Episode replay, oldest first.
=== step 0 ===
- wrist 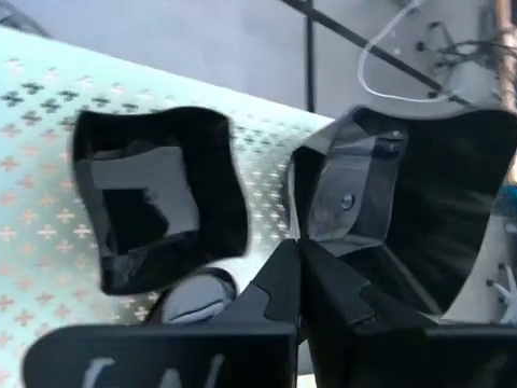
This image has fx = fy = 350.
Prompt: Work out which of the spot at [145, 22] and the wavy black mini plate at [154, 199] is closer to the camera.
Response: The wavy black mini plate at [154, 199].

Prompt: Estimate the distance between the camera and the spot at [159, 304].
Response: 20 centimeters.

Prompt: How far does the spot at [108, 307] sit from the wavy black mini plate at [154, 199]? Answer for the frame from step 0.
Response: 6 centimeters.

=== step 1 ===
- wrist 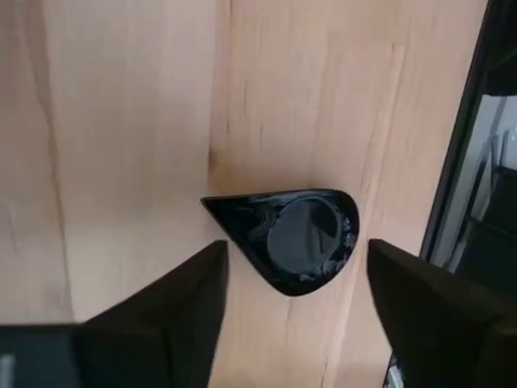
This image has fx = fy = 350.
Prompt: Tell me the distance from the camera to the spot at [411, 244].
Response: 21 centimeters.

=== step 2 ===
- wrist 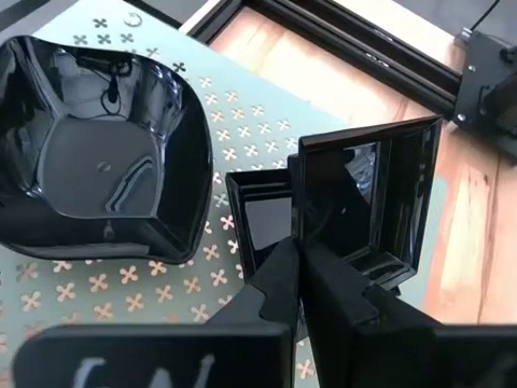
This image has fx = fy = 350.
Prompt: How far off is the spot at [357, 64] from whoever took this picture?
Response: 45 centimeters.

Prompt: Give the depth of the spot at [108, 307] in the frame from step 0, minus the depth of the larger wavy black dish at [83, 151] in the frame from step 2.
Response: 4 centimeters.

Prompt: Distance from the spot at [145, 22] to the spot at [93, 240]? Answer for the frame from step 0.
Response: 135 centimeters.

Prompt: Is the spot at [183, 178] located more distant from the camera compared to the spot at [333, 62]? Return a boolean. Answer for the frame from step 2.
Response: False

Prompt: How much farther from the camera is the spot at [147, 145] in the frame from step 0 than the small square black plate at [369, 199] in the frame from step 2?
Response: 6 centimeters.

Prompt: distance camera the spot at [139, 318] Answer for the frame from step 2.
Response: 13 centimeters.

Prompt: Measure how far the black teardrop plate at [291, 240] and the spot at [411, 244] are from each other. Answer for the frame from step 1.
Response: 12 centimeters.

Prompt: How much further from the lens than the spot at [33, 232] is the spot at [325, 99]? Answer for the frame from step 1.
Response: 4 centimeters.

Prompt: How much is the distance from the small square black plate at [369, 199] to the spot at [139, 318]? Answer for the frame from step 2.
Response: 10 centimeters.

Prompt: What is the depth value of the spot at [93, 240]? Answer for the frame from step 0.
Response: 19 centimeters.

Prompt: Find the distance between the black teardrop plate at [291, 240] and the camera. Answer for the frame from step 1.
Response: 13 centimeters.

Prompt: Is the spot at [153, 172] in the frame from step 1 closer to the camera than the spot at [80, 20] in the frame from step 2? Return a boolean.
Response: True

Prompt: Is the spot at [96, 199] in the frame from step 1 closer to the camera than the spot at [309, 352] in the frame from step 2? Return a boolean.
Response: True

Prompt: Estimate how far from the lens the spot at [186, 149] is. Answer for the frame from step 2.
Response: 15 centimeters.

